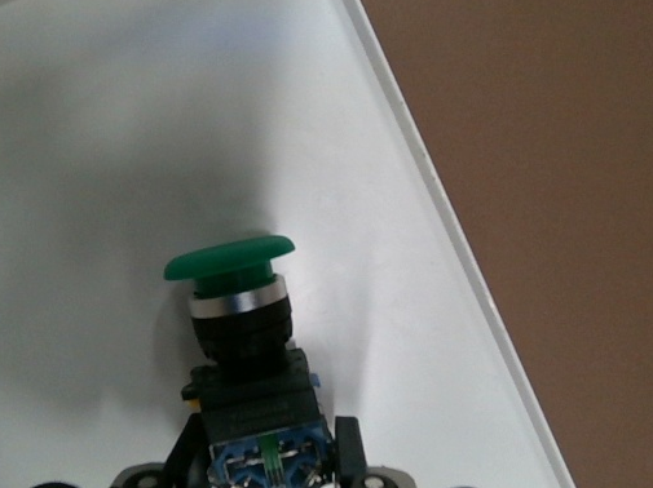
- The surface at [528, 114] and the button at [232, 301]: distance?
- That's roughly 19.4 centimeters.
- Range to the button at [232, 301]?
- 14.1 centimeters or so.
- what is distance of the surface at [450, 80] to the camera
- 25.3 centimeters.
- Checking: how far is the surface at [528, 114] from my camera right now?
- Depth: 26.0 centimeters.
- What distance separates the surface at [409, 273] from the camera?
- The camera is 19.1 centimeters from the surface at [409, 273].
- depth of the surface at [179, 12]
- I'd estimate 17.5 centimeters.
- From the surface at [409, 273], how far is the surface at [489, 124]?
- It's about 10.9 centimeters.
